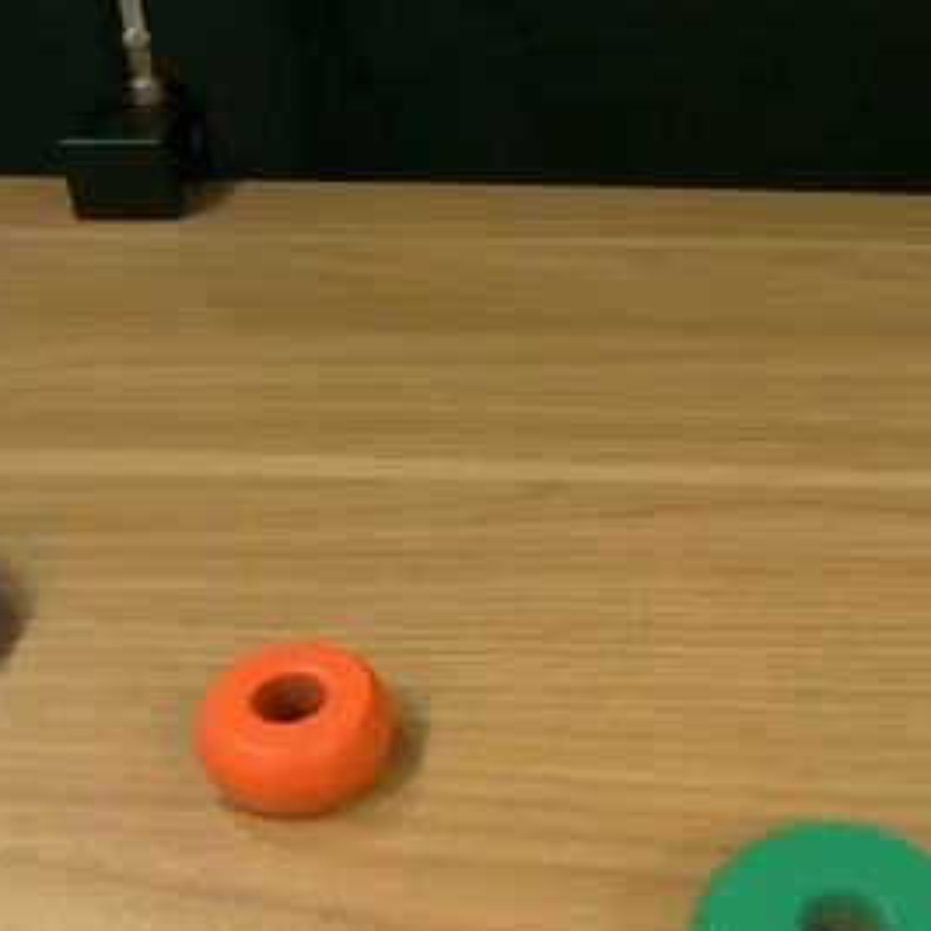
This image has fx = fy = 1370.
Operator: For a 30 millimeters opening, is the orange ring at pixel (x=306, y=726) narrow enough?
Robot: No
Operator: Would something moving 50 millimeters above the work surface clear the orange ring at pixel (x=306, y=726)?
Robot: Yes
